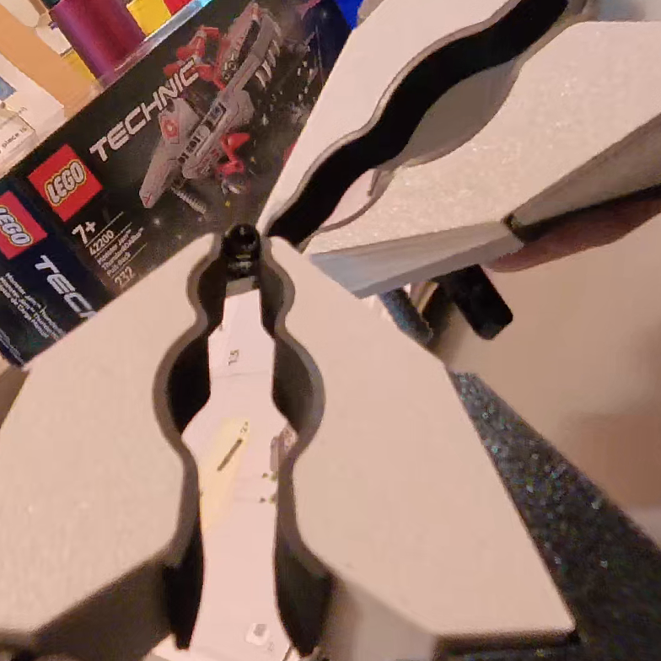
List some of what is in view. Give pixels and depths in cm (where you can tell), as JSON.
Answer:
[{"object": "small black pin", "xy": [240, 242]}, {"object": "black set box", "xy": [130, 190], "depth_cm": 36.8}]

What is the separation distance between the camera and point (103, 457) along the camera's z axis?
0.080m

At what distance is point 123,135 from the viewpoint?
1.195ft

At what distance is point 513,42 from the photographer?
151 mm

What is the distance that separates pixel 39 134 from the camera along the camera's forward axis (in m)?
0.433

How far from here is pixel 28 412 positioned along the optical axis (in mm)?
84

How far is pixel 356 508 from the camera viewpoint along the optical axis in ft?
0.255
